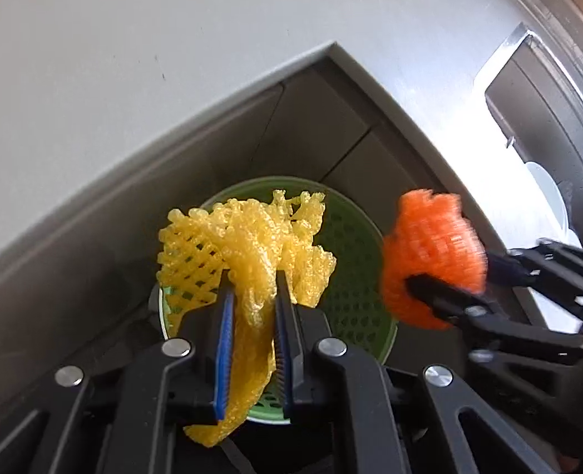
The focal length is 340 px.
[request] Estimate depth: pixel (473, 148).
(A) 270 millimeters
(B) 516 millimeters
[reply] A
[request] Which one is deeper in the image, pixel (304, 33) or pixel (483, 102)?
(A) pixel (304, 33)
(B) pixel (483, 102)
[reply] B
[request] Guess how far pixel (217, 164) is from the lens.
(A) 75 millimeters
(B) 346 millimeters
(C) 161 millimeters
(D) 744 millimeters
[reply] B
